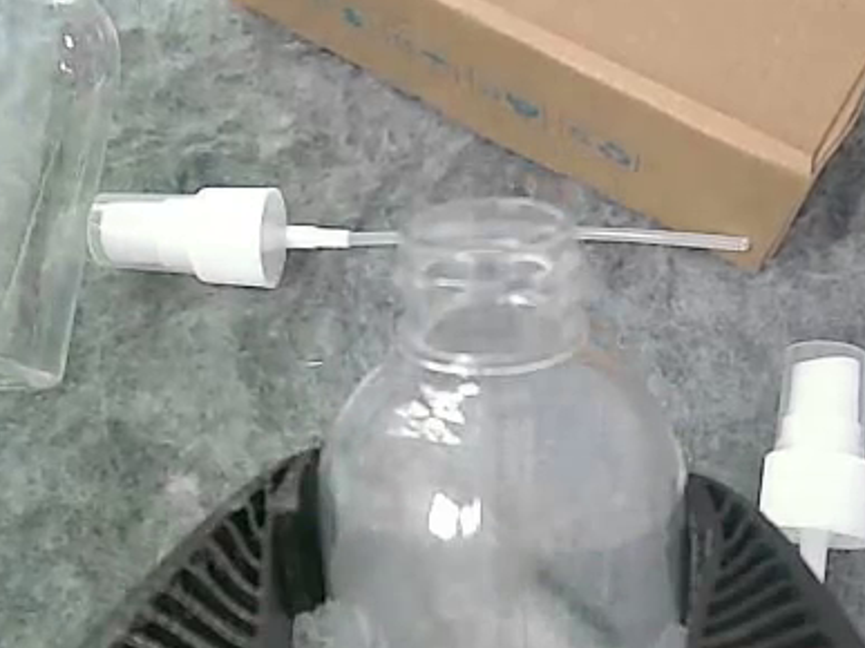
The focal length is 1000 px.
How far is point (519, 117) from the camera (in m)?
0.23
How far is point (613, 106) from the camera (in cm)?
20.2
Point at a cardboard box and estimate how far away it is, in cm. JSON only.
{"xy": [664, 14], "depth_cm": 26.3}
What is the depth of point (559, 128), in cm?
22.6
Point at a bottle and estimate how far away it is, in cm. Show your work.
Position in the image: (506, 468)
Edge pixels: (327, 534), (678, 534)
Size in the image = 678 - 327 = 351 px
True size ≈ 4.2 cm
Depth = focal length * true size / size in the image = 1000 * 4.2 / 351 = 12.0 cm
